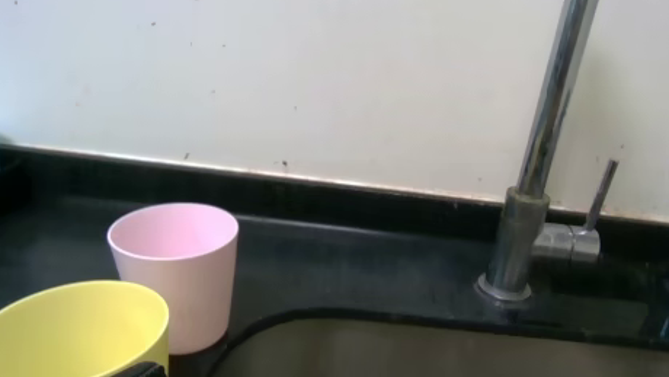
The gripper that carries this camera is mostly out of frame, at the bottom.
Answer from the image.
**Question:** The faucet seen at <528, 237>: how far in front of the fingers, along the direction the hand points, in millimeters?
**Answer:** Approx. 283 mm.

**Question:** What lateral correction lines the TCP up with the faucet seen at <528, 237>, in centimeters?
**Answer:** Roughly 9.3 cm to the right.

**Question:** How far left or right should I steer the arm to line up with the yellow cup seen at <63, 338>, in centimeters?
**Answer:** About 18.5 cm to the left, I think.

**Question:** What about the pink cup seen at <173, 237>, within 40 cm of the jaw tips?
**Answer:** yes

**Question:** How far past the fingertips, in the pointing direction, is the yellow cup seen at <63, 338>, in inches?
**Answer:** 3.8 in from the fingertips.

